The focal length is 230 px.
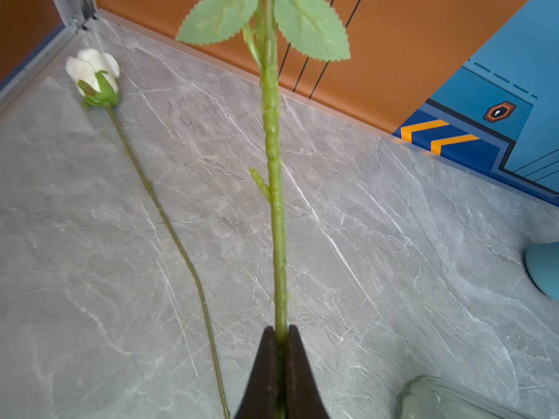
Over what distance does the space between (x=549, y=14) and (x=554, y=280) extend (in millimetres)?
405

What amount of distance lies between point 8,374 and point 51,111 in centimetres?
26.2

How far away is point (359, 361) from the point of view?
0.954 ft

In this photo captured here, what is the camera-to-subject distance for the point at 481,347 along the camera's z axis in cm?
35.8

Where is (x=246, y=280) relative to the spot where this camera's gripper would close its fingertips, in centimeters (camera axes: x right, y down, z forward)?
(-3.9, 3.0, 18.9)

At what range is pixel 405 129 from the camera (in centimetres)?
51.0

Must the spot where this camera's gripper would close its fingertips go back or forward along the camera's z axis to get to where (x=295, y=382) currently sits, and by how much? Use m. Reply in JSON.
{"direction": "back", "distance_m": 0.029}

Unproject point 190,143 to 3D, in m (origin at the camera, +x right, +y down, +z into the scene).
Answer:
(-0.126, -0.087, 0.330)

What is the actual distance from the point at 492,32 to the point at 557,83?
6.43 inches

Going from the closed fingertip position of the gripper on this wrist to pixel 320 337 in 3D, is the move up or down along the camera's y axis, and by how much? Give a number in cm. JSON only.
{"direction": "down", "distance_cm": 9.6}

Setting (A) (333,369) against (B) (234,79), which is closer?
(A) (333,369)

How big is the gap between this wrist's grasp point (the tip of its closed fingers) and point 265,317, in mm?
194

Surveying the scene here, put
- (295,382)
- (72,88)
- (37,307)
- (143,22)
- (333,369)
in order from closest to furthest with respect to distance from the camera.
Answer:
(295,382)
(37,307)
(333,369)
(72,88)
(143,22)

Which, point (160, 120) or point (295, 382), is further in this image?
point (160, 120)

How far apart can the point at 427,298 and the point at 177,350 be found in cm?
35.0

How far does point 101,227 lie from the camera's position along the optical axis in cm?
25.7

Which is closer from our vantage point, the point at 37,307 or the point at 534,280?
the point at 37,307

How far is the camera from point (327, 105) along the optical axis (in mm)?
489

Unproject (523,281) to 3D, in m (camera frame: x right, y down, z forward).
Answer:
(0.465, 0.129, 0.447)

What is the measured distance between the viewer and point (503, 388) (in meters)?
0.343

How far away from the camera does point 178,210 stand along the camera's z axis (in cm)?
29.0

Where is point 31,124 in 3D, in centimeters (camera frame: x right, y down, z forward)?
(-28.9, -9.3, 27.4)

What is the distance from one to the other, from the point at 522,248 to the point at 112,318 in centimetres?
71.5

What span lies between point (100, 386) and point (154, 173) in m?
0.208

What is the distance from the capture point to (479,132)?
0.486m

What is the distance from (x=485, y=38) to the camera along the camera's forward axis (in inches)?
13.75

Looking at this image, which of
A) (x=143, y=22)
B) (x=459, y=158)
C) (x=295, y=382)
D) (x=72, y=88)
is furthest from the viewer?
(x=459, y=158)
